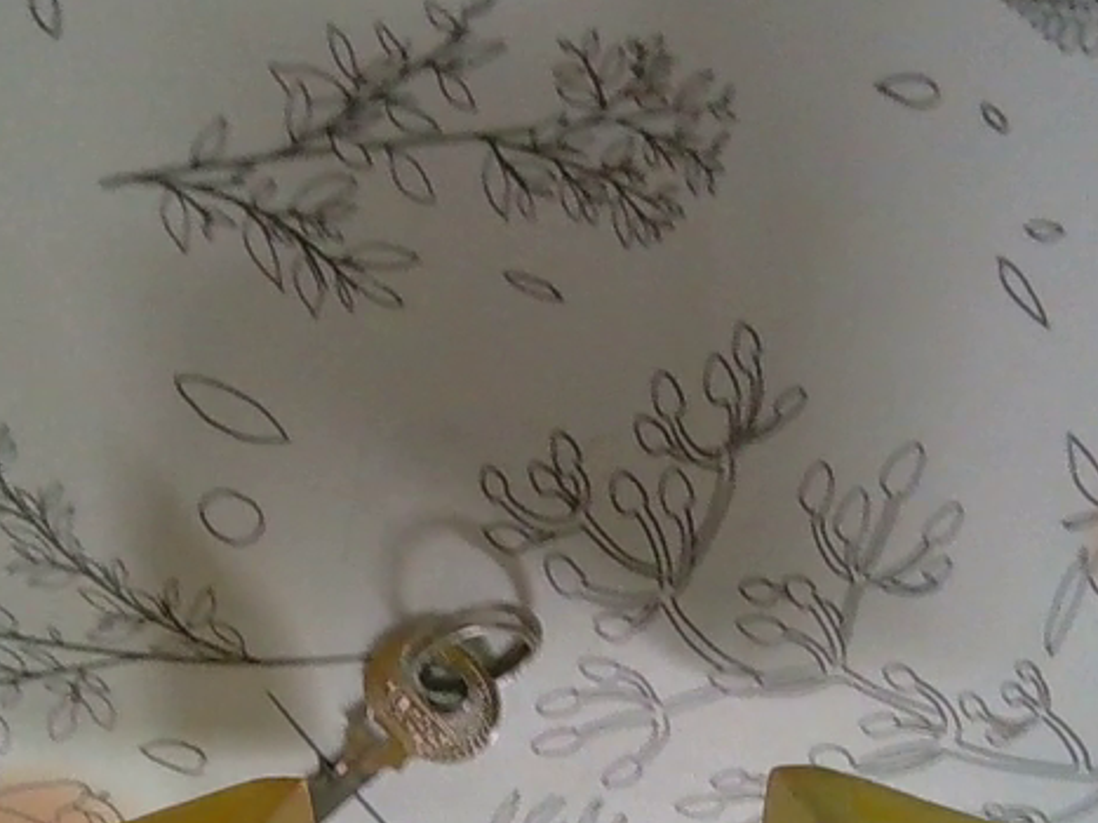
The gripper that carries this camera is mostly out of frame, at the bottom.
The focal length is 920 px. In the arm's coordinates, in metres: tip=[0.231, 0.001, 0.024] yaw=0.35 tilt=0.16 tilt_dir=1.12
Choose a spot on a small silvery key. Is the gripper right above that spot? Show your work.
Small silvery key: at (433, 694)
Where the gripper would land: (526, 743)
Gap right in the image ~ -0.010 m
Gap up in the image ~ 0.008 m
Image right, in the arm's axes = (cos(yaw), sin(yaw)) = (cos(0.35), sin(0.35)) = (0.939, 0.343)
Image up, in the arm's axes = (-sin(yaw), cos(yaw)) = (-0.343, 0.939)
Move = gap right * image right + gap up * image up = -0.010 * (0.939, 0.343) + 0.008 * (-0.343, 0.939) = (-0.012, 0.004) m
Target = tip + move = (0.231, 0.001) + (-0.012, 0.004) = (0.219, 0.005) m
Length of the move = sqrt((-0.012)**2 + 0.004**2) = 0.013 m
Lined up (within 0.02 m)? 0.013 < 0.02, so yes
